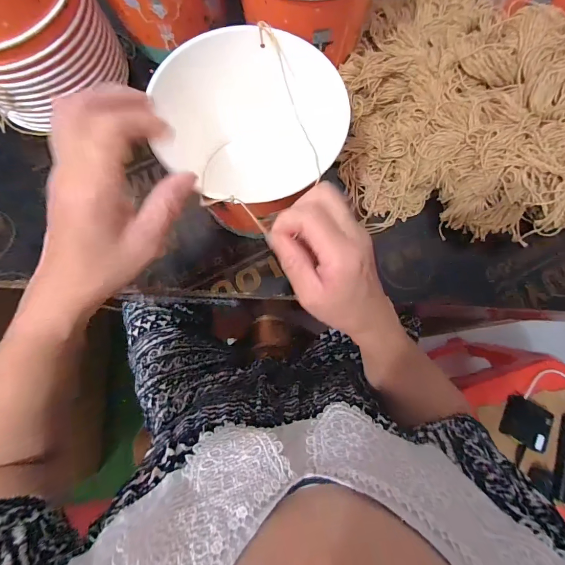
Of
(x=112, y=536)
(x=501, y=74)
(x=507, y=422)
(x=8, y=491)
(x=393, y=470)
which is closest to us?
(x=112, y=536)

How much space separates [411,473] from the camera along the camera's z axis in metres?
0.250

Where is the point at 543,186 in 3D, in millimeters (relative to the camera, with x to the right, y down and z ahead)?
(255, -94, 313)

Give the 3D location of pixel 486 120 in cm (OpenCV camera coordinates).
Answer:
(22.4, -17.8, 35.0)

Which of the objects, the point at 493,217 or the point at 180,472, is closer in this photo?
the point at 180,472

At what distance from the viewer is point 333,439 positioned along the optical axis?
27.6cm

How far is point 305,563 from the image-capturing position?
0.193 m

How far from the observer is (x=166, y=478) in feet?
0.818

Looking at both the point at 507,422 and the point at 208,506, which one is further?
the point at 507,422

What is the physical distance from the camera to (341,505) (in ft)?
0.721

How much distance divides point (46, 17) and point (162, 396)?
510 mm

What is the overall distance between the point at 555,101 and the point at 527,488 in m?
0.347

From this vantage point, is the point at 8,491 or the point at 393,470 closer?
the point at 393,470

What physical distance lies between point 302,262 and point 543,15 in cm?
38.9

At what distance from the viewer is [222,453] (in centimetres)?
26.2

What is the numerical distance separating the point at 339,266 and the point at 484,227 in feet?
0.743

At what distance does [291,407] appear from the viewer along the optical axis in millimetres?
333

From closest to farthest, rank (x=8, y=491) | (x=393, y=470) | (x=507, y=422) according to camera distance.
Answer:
(x=393, y=470) → (x=8, y=491) → (x=507, y=422)

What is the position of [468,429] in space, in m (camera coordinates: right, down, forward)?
(0.180, 0.141, 0.326)

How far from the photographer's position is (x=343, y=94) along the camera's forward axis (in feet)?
0.895

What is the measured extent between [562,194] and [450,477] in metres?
0.277

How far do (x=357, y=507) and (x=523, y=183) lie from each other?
0.316m

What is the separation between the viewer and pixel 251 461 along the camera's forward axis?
24.6 centimetres
